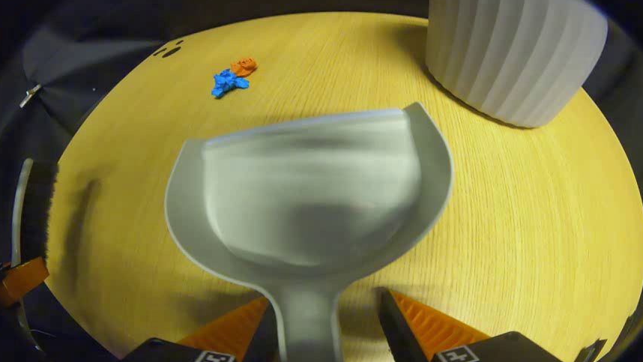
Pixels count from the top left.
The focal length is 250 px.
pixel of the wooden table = (520,220)
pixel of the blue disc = Blue disc not visible
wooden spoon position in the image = Not visible
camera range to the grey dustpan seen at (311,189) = 6.5 inches
